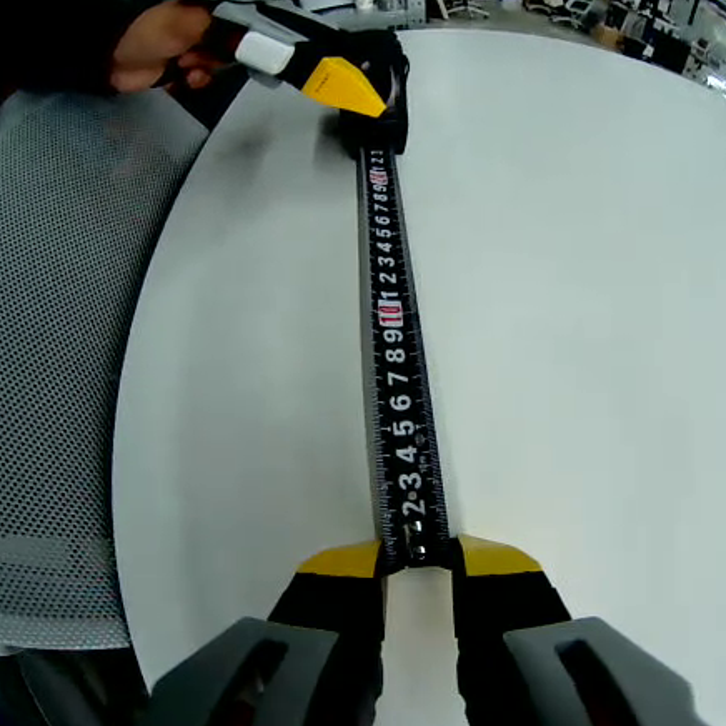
width of the tape measure in scene - 0.023 m
